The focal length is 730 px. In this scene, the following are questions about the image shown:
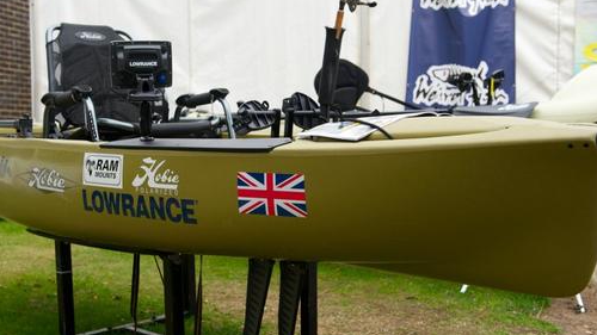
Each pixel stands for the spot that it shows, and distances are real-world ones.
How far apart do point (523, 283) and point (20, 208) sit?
2186 mm

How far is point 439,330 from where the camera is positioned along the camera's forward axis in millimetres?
3916

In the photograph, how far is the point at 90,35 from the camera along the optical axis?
425 cm

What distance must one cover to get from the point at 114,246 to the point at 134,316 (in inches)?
31.1

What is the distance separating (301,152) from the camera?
223cm

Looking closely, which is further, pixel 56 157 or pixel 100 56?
pixel 100 56

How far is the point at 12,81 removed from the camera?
27.7 ft

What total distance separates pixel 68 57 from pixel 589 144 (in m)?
3.07

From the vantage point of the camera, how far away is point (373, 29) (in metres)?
7.27

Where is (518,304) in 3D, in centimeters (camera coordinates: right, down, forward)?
(132, 83, 441)

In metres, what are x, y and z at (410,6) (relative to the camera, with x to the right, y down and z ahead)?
(1.09, -1.57, 7.17)

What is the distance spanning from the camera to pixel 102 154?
2.72 metres

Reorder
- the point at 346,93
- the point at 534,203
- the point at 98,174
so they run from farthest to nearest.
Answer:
the point at 346,93 → the point at 98,174 → the point at 534,203

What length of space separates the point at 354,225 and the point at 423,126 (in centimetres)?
38

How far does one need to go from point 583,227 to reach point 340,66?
317 cm

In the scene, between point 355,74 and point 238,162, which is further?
point 355,74

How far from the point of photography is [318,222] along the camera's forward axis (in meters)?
2.25

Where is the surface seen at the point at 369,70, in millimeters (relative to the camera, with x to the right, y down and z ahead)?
(708, -963, 7324)

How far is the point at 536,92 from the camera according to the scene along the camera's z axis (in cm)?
692

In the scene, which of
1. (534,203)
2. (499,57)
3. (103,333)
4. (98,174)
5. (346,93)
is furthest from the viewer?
(499,57)

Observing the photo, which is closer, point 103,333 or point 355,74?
point 103,333

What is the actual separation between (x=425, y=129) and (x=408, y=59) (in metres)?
5.04

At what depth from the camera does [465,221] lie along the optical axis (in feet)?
6.97
